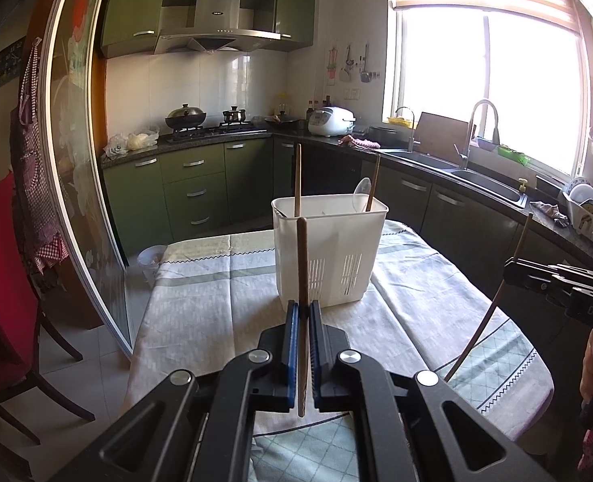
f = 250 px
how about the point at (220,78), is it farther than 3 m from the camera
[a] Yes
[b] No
[b]

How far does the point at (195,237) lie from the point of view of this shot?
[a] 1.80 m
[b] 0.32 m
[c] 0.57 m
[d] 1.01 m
[a]

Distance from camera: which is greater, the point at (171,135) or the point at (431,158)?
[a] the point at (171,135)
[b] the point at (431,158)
[a]

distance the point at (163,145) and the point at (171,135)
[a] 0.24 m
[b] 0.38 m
[b]

